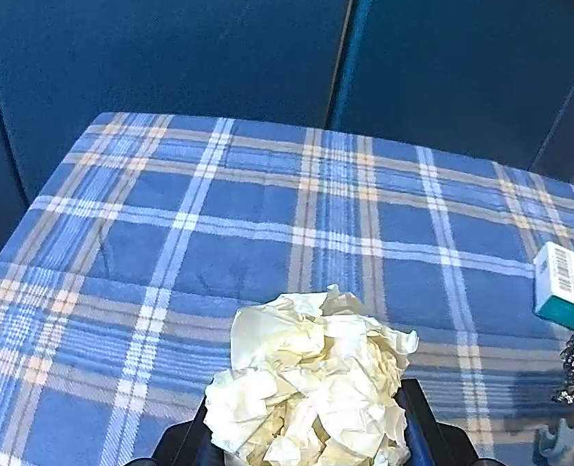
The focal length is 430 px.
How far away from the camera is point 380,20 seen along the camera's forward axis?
42.8 centimetres

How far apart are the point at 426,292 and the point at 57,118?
0.384m

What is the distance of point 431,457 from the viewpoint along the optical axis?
7.6 cm

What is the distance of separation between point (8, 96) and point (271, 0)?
275 millimetres

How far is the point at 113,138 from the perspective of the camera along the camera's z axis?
286mm

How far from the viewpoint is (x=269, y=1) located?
0.380 metres

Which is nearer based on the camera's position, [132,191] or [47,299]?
[47,299]

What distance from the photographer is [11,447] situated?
0.429 feet

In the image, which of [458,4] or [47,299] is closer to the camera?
[47,299]

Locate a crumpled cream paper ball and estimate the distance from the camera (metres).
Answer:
[315, 358], 0.103 metres

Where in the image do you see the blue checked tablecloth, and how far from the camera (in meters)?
(260,220), 0.237 meters

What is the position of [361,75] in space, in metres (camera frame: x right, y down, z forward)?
(0.085, -0.189, 0.477)

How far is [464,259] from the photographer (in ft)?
0.758

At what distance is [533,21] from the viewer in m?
0.477

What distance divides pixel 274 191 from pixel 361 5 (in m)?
0.287

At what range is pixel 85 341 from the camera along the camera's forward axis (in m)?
0.172

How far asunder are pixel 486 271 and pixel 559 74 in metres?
0.559

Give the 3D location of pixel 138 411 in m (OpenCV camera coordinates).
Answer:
(-0.061, 0.070, 0.152)

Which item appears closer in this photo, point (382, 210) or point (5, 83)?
point (382, 210)
